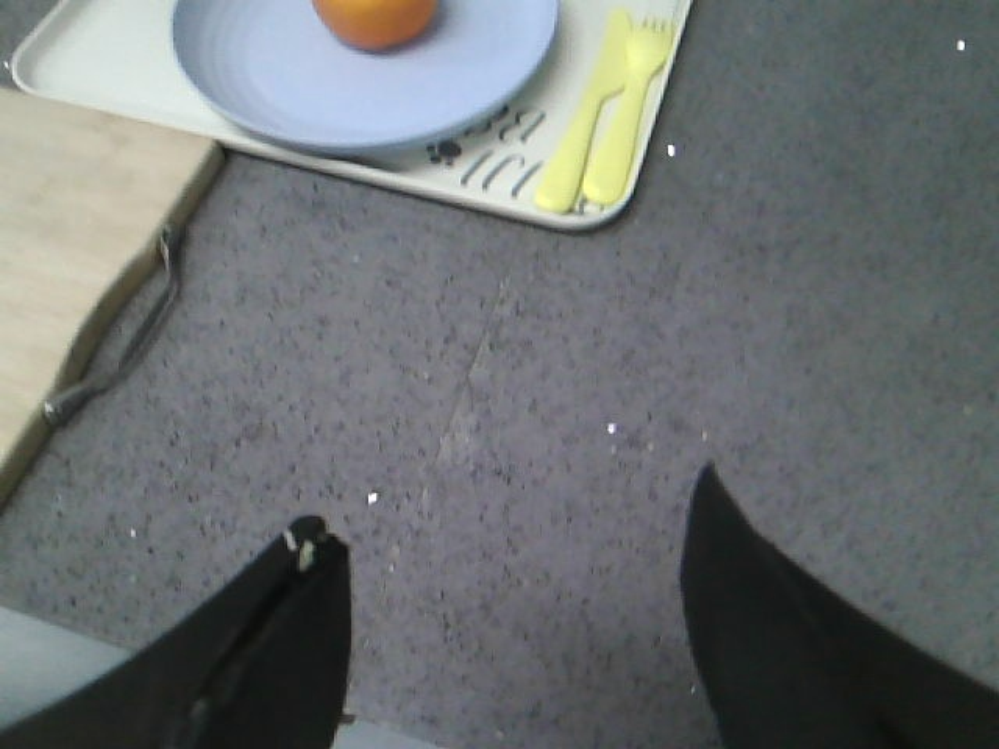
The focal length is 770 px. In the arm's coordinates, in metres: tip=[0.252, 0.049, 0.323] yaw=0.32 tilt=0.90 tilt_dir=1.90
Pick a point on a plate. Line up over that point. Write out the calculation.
Plate: pixel (261, 58)
Spot straight below the gripper: (525, 721)
Gap right in the image: about -0.147 m
Gap up in the image: about 0.367 m
Image right, in the arm's axes = (cos(yaw), sin(yaw)) = (cos(0.32), sin(0.32)) = (0.949, 0.315)
Image up, in the arm's axes = (-sin(yaw), cos(yaw)) = (-0.315, 0.949)
Move = gap right * image right + gap up * image up = -0.147 * (0.949, 0.315) + 0.367 * (-0.315, 0.949) = (-0.255, 0.302) m
Goal = tip + move = (0.252, 0.049) + (-0.255, 0.302) = (-0.003, 0.351) m
Length of the move = sqrt((-0.255)^2 + 0.302^2) = 0.395 m
Lined up before moving (within 0.02 m)? 0.395 >= 0.02, so no
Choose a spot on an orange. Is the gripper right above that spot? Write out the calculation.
Orange: pixel (386, 30)
Spot straight below the gripper: (525, 721)
Gap right in the image: about -0.066 m
Gap up in the image: about 0.352 m
Image right, in the arm's axes = (cos(yaw), sin(yaw)) = (cos(0.32), sin(0.32)) = (0.949, 0.315)
Image up, in the arm's axes = (-sin(yaw), cos(yaw)) = (-0.315, 0.949)
Move = gap right * image right + gap up * image up = -0.066 * (0.949, 0.315) + 0.352 * (-0.315, 0.949) = (-0.174, 0.313) m
Goal = tip + move = (0.252, 0.049) + (-0.174, 0.313) = (0.078, 0.362) m
Length of the move = sqrt((-0.174)^2 + 0.313^2) = 0.358 m
Lined up (within 0.02 m)? 0.358 >= 0.02, so no
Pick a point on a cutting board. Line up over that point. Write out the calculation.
Cutting board: pixel (91, 180)
Spot straight below the gripper: (525, 721)
Gap right in the image: about -0.219 m
Gap up in the image: about 0.260 m
Image right, in the arm's axes = (cos(yaw), sin(yaw)) = (cos(0.32), sin(0.32)) = (0.949, 0.315)
Image up, in the arm's axes = (-sin(yaw), cos(yaw)) = (-0.315, 0.949)
Move = gap right * image right + gap up * image up = -0.219 * (0.949, 0.315) + 0.260 * (-0.315, 0.949) = (-0.290, 0.178) m
Goal = tip + move = (0.252, 0.049) + (-0.290, 0.178) = (-0.038, 0.227) m
Length of the move = sqrt((-0.290)^2 + 0.178^2) = 0.340 m
Lined up before moving (within 0.02 m)? 0.340 >= 0.02, so no
